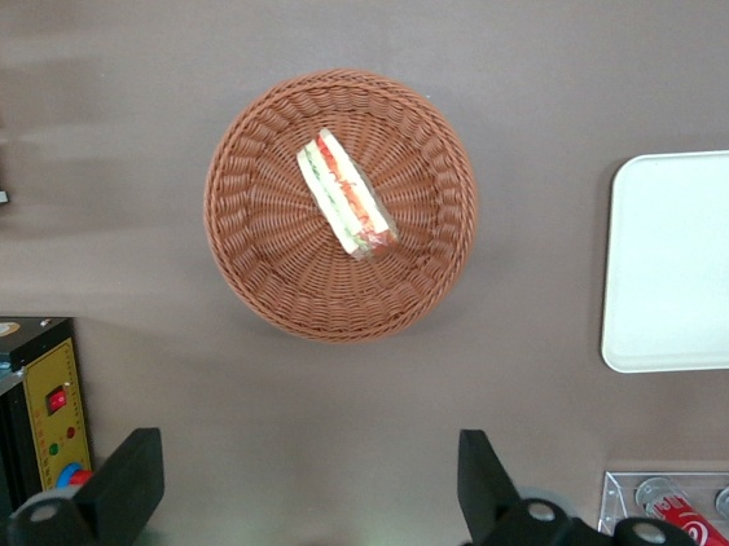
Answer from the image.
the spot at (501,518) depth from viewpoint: 109 mm.
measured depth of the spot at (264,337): 633 mm.
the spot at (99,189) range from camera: 589 mm.
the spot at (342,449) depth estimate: 670 mm.
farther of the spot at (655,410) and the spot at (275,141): The spot at (655,410).
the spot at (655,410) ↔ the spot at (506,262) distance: 286 mm.
